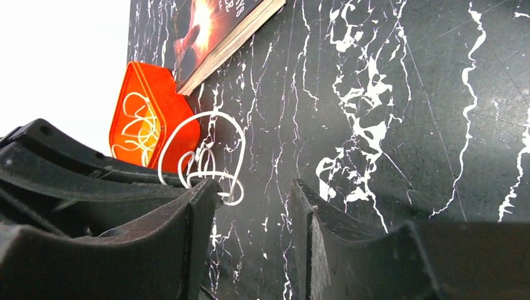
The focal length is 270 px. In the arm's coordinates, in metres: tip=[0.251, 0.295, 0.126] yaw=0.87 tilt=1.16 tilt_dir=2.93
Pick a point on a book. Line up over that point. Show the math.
Book: at (188, 34)
Where the gripper would land: (352, 179)
Offset right in the picture ≈ -0.245 m
Offset up in the picture ≈ 0.211 m
Picture right, in the arm's axes = (cos(yaw), sin(yaw)) = (cos(0.87), sin(0.87)) = (0.645, 0.764)
Picture up, in the arm's axes = (-sin(yaw), cos(yaw)) = (-0.764, 0.645)
Move = offset right * picture right + offset up * picture up = -0.245 * (0.645, 0.764) + 0.211 * (-0.764, 0.645) = (-0.319, -0.051) m
Goal = tip + move = (0.251, 0.295) + (-0.319, -0.051) = (-0.068, 0.244) m
Distance to move = sqrt((-0.319)^2 + (-0.051)^2) = 0.323 m
Lined up already (within 0.02 m)? 0.323 >= 0.02, so no
